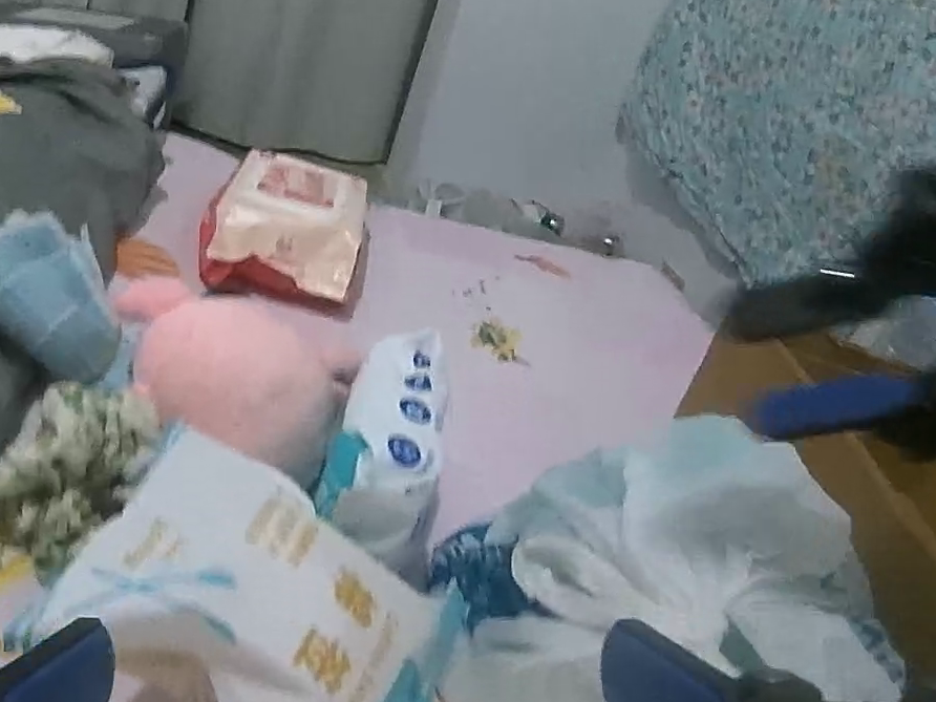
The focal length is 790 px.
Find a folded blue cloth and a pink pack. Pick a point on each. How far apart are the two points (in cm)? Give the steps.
Folded blue cloth: at (37, 296), depth ~ 33.6 cm
Pink pack: at (289, 233), depth ~ 53.2 cm
Offset in the image plane ~ 12.6 cm
Depth offset = 53.2 - 33.6 = 19.6 cm
Distance = sqrt(offset in the image plane**2 + depth offset**2) = sqrt(12.6**2 + 19.6**2) = 23.3 cm
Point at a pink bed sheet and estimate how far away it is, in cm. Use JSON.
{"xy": [572, 327], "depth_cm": 64.3}
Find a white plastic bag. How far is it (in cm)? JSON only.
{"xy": [687, 548], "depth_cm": 27.1}
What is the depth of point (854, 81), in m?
1.203
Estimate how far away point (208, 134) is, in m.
2.372
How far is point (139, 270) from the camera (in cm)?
50.5
